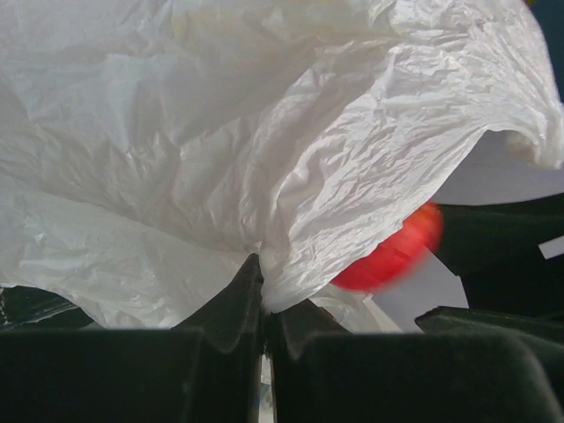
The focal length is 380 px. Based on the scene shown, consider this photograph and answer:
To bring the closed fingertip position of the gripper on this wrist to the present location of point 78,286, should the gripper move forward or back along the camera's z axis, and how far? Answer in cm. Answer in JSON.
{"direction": "forward", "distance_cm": 5.1}

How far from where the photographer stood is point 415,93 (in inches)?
4.84

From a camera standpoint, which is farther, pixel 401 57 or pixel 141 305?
pixel 141 305

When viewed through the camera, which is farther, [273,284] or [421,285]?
[421,285]

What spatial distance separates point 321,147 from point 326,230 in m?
0.026

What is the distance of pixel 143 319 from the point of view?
198 mm

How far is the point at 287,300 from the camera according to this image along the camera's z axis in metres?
0.096

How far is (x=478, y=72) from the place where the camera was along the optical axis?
12.9 cm

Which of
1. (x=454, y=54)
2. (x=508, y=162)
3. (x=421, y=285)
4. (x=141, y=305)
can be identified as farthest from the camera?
(x=421, y=285)

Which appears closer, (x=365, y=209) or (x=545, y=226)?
(x=365, y=209)

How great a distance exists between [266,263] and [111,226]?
125 mm

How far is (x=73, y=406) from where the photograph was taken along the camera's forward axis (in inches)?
1.13

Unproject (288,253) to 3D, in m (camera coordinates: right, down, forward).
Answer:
(0.002, 0.012, 0.107)

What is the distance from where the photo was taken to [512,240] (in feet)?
0.756

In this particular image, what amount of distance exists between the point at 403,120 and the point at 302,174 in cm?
3.7

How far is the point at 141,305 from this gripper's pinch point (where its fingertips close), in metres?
0.089

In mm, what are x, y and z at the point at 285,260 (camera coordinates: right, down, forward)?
(1, 14, 106)

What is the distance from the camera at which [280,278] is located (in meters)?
0.102

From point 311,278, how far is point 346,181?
0.032m

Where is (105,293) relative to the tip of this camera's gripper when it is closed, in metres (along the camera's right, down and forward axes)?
(-0.088, 0.025, 0.051)

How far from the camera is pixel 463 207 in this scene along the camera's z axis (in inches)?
8.80

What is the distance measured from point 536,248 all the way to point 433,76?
0.167m

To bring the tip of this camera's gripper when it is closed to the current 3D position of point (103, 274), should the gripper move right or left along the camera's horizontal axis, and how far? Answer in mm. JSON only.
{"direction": "left", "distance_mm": 89}

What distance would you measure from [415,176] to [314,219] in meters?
0.036

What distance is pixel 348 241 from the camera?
0.107 meters

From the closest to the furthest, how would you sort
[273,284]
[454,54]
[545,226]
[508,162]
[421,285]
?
[273,284] < [454,54] < [545,226] < [508,162] < [421,285]

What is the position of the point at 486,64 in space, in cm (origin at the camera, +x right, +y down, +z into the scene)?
(6.9, -5.0, 13.0)
